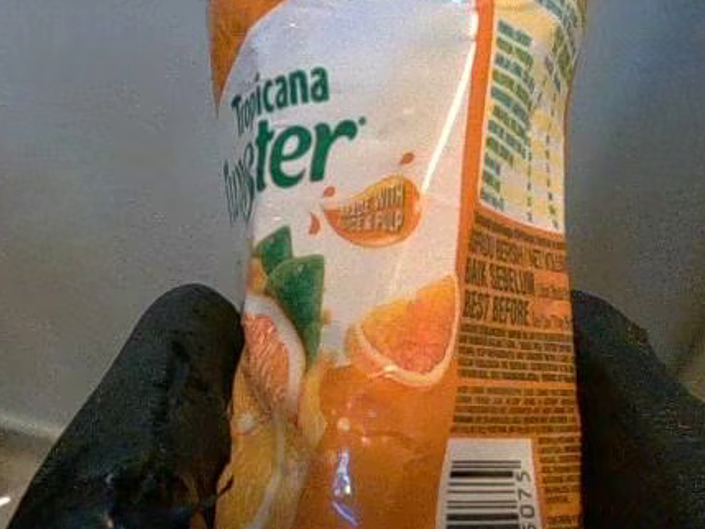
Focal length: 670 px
Prompt: Is point column 434, row 137 or point column 4, row 41 the nearer one? Answer in JSON.
Response: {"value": "point column 434, row 137"}

Prompt: How much is the distance from point column 518, row 446 to point column 434, row 137 in mm? Answer in JSON.
Response: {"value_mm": 33}

Prompt: Could you estimate how far point column 326, row 426 is from the camera in mm? Answer in JSON.
Response: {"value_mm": 65}

Prompt: So how far away from us is point column 518, row 446 in this picture in mm? Answer in JSON.
Response: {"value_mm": 69}

Prompt: How far is point column 594, row 469 from point column 352, row 173 in mm? Answer in JSON.
Response: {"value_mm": 42}

Prompt: Find the depth of point column 465, row 4. (in mm) Answer in JSON.
Response: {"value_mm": 74}

Prompt: Point column 594, row 469 closer than 170 millimeters to the lens? Answer in JSON.
Response: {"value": true}

